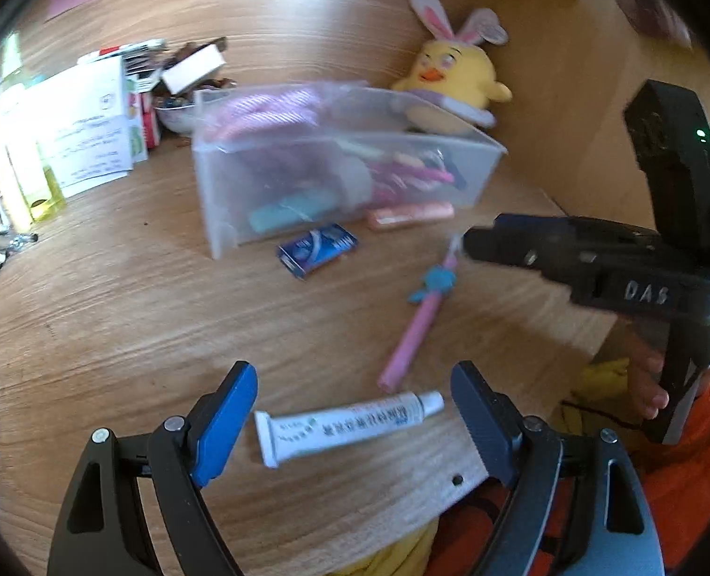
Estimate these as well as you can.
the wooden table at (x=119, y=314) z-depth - 13.2 cm.
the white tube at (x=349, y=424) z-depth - 11.2 cm.
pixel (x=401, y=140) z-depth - 17.0 cm.
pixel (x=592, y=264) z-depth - 7.6 cm.
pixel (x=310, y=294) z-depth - 16.9 cm.
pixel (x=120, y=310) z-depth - 13.4 cm.
